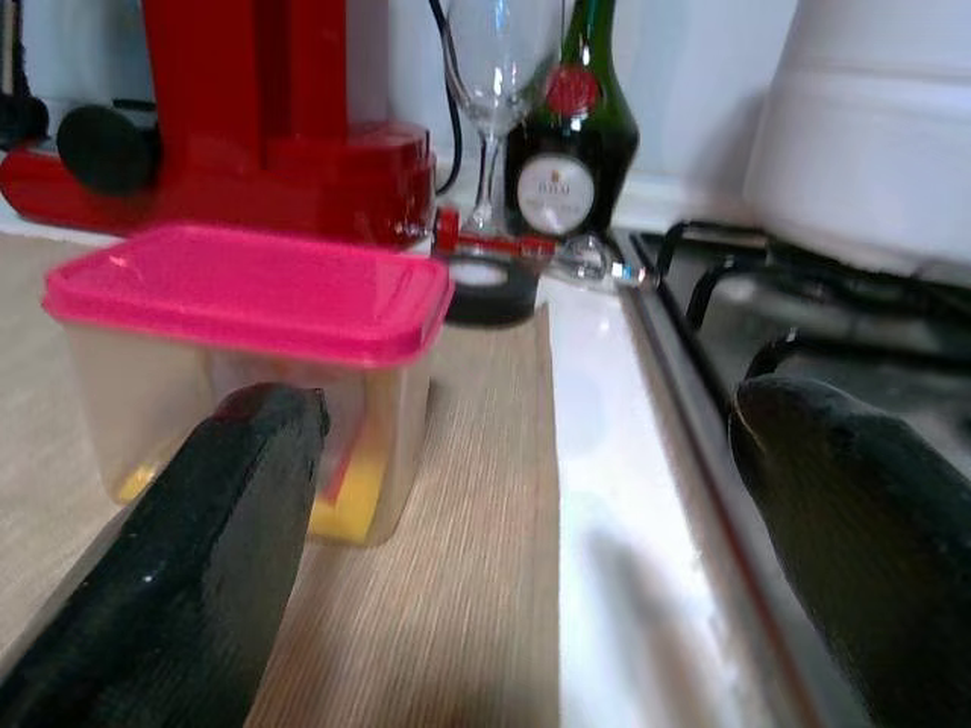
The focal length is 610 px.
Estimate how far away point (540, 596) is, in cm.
15.3
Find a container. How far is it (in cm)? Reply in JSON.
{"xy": [184, 314], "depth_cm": 13.3}
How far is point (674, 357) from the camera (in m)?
0.276
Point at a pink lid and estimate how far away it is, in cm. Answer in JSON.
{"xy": [204, 284], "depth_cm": 14.9}
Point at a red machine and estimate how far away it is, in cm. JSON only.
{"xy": [281, 140], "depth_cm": 35.3}
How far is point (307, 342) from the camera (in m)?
0.135
